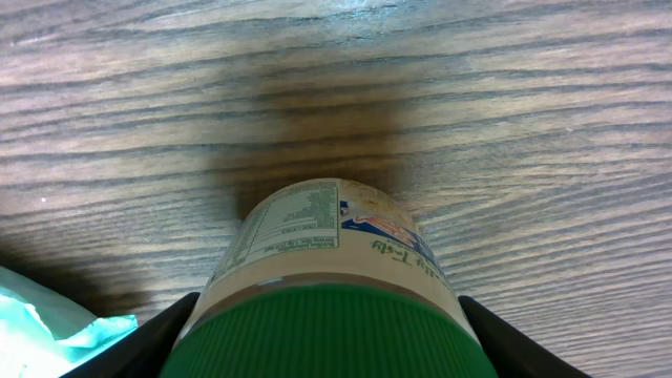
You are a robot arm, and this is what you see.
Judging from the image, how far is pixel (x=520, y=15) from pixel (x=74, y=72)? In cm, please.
Roughly 13.5 cm.
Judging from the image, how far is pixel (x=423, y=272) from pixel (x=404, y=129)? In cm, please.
Roughly 5.1 cm.
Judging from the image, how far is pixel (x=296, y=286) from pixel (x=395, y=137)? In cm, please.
Roughly 6.5 cm.
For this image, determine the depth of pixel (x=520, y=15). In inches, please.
Roughly 3.9 in.
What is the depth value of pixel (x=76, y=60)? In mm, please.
Roughly 102 mm.
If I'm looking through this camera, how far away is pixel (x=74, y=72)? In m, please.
Roughly 0.103 m.
